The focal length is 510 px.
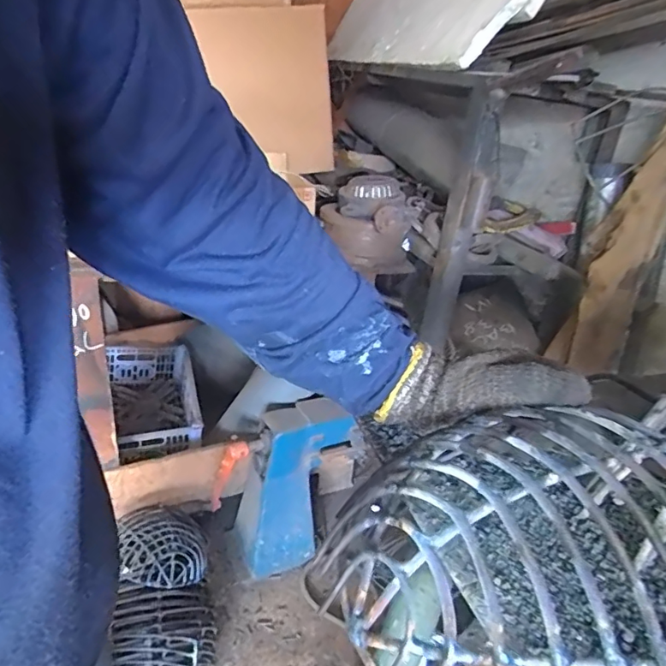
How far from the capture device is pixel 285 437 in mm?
1202

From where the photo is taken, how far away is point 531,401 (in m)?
0.335

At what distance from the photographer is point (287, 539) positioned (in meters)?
1.323

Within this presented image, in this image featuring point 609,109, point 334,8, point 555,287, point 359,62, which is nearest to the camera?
point 609,109

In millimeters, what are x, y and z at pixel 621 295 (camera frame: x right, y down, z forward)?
(589, -76, 1047)

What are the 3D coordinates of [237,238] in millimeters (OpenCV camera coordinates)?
(-61, -60, 326)

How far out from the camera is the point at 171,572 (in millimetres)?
1105

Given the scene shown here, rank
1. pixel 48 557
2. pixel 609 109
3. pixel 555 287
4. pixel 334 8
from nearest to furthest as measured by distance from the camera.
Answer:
pixel 48 557
pixel 609 109
pixel 555 287
pixel 334 8

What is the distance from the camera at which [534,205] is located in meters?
1.563

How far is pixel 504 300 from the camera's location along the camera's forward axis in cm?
150.6

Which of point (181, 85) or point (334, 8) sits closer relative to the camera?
point (181, 85)

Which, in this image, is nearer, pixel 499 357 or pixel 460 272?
pixel 499 357

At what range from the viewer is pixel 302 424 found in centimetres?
121.1

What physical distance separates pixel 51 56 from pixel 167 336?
183.0 centimetres

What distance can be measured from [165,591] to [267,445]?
1.194ft

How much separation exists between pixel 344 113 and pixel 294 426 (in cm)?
135.2

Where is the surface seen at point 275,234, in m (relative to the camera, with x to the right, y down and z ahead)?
(-0.037, -0.063, 0.330)

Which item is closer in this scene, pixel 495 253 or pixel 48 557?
pixel 48 557

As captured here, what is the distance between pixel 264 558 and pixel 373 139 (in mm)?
1472

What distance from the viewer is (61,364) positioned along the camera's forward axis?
0.801 feet

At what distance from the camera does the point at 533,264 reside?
4.094 ft

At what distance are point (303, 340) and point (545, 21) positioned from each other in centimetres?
107.0

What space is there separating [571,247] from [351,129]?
1.090m
